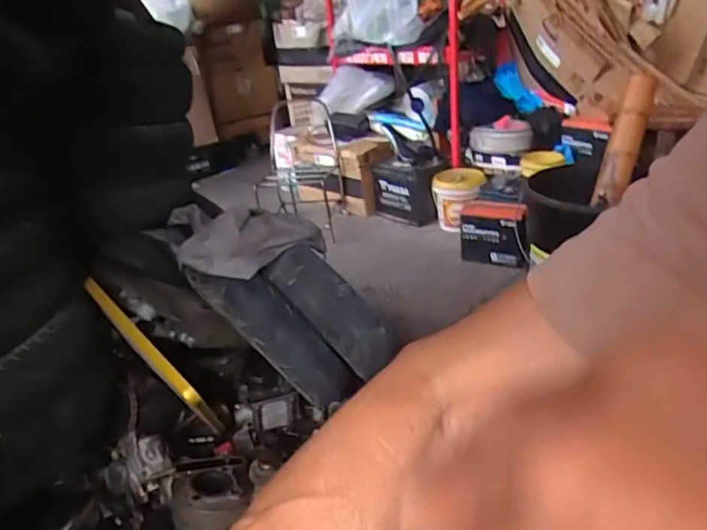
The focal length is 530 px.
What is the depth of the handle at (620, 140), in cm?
112.9
